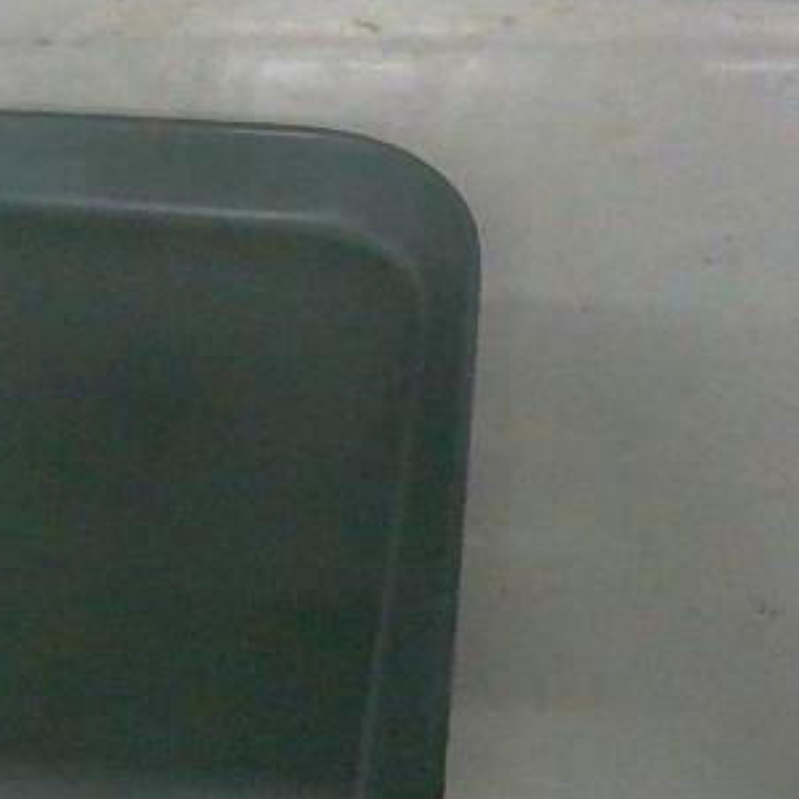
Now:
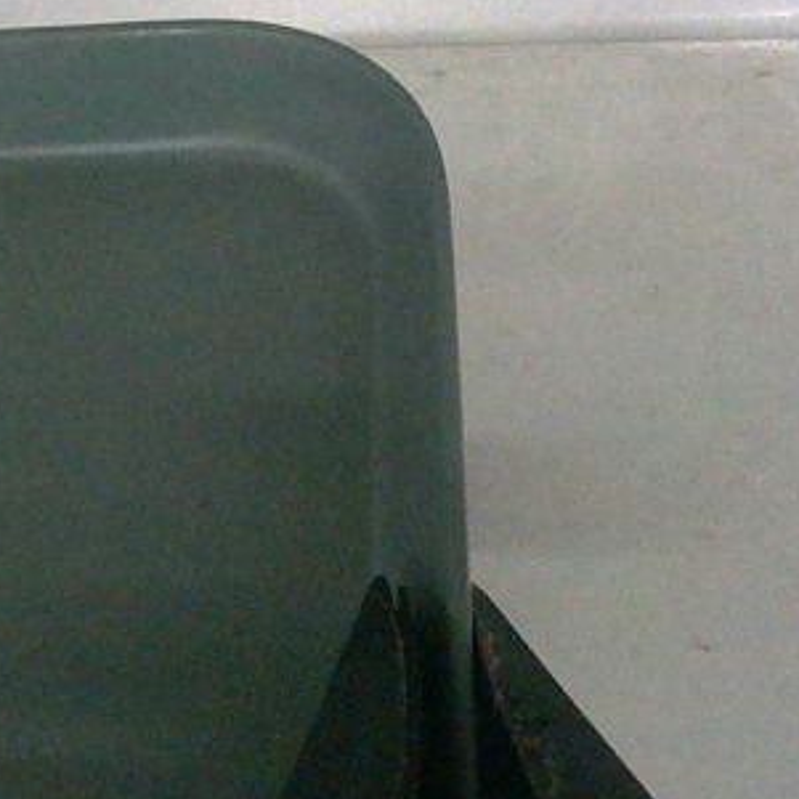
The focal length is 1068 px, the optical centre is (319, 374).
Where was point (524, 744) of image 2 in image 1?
on the gripper
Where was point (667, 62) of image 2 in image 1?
[750, 20]
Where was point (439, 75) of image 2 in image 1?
[501, 23]
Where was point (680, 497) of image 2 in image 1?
[749, 454]
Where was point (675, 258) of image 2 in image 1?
[752, 210]
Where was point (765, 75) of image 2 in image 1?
out of view
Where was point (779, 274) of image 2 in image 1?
out of view
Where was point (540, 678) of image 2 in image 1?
on the gripper
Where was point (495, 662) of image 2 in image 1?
on the gripper
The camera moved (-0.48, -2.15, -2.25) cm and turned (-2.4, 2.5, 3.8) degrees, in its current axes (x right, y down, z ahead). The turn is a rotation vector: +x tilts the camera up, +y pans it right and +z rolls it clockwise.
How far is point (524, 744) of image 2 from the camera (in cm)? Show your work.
Same point in image 1: it moves with the camera, so can't triangulate
Depth by eye ~ 7.7 cm
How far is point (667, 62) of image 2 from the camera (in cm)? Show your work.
Same point in image 1: (750, 20)
Lens distortion: small
Without the rotation = (750, 20) rotated by (2.4, -2.5, -3.8) degrees = (677, -51)
Disparity in y = -51 - 62 = -113 px
Pixels from centre = -51 - 374 = -425 px
Depth = (focal length * move down - pixels from centre * move ahead) / disparity = (1068 * (-2.15) - (-425) * (-2.25)) / (-113) = (-2296.2 - 956.25) / (-113) = -3252.45 / (-113) = 28.8 cm
